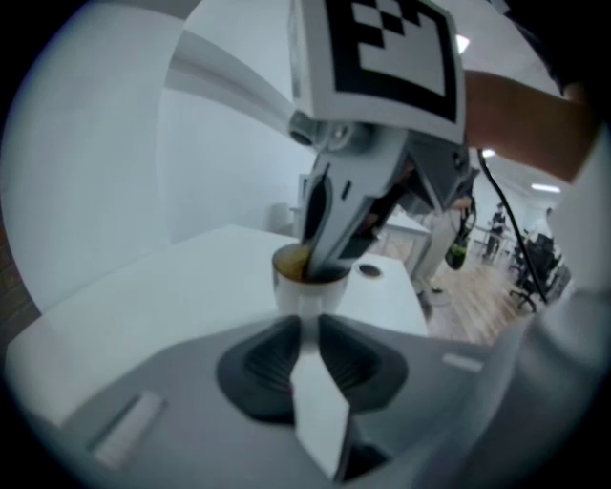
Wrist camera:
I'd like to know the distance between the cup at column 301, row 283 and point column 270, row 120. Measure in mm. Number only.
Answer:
1150
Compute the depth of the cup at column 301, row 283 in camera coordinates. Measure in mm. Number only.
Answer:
114
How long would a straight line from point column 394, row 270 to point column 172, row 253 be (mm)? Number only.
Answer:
547
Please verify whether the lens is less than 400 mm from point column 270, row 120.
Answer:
no
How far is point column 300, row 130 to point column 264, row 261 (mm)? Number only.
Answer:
262
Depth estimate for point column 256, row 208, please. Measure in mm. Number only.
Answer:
924
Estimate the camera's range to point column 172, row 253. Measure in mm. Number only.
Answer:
290
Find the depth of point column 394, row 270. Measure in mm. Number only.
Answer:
296
